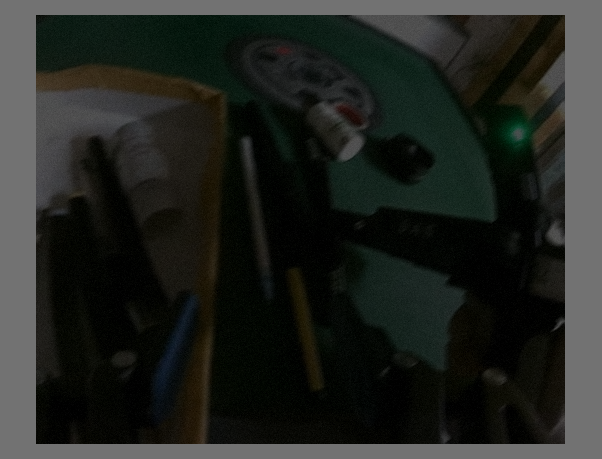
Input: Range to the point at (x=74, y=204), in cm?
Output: 15.9cm
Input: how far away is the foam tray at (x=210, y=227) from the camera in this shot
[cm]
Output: 15.7cm
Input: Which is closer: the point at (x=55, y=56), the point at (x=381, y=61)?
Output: the point at (x=55, y=56)
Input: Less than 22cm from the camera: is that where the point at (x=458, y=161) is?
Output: no
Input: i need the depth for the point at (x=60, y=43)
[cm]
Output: 24.4cm
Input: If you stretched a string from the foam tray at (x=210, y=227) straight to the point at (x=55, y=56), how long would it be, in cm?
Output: 29.4cm
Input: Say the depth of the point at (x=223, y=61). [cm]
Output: 33.2cm
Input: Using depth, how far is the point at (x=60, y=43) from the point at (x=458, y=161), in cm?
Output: 57.6cm
